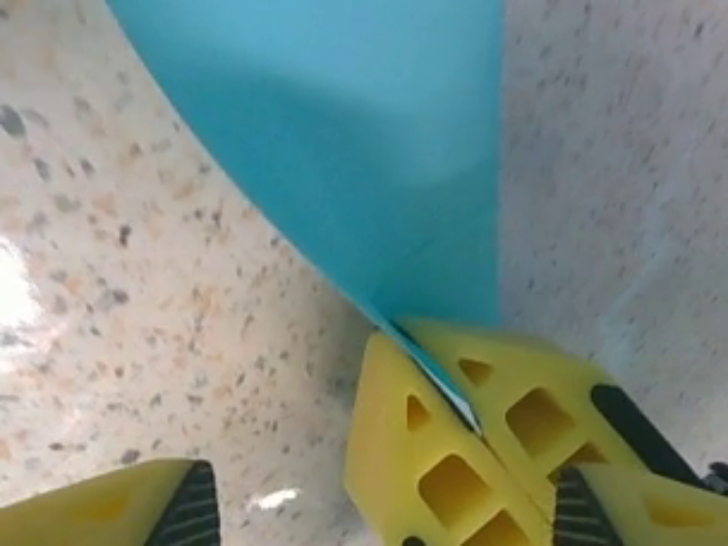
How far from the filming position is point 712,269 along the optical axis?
0.334 m

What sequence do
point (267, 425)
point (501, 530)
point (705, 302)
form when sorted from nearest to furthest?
point (501, 530) → point (267, 425) → point (705, 302)

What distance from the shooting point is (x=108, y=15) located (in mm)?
132

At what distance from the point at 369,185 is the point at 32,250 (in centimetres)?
6.8

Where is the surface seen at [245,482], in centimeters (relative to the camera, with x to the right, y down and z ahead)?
(-2.5, 4.4, 20.7)

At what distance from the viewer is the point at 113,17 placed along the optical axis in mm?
132

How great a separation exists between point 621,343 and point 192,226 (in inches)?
7.42

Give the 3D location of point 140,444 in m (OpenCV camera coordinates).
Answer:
(-0.042, 0.032, 0.180)

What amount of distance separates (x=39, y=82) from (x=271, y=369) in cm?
8.5

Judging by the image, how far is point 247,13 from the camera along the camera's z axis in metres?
0.146

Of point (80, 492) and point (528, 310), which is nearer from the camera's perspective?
point (80, 492)

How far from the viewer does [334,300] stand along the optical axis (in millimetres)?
198

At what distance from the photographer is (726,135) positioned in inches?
11.50

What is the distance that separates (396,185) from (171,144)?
0.181 feet

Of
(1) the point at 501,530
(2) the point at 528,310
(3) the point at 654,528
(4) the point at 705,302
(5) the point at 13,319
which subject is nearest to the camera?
(3) the point at 654,528

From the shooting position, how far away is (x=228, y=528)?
21.1cm

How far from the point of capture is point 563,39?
0.208 m

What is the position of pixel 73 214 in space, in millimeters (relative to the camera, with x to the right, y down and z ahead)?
(-45, -9, 145)

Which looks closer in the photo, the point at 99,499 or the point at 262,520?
the point at 99,499

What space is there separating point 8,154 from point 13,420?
0.048 meters

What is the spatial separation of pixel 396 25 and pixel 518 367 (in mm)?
67

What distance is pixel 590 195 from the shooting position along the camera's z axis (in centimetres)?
25.0

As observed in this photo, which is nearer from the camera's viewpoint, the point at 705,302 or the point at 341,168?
the point at 341,168
